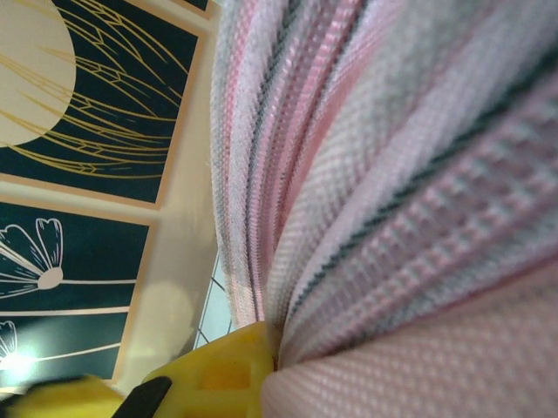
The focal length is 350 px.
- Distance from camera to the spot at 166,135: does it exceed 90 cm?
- Nope.
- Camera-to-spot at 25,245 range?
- Around 53.4 cm.
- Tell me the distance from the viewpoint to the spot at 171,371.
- Around 6.6 cm.
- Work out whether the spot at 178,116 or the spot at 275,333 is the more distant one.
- The spot at 178,116.
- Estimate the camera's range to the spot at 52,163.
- Around 53.0 cm.
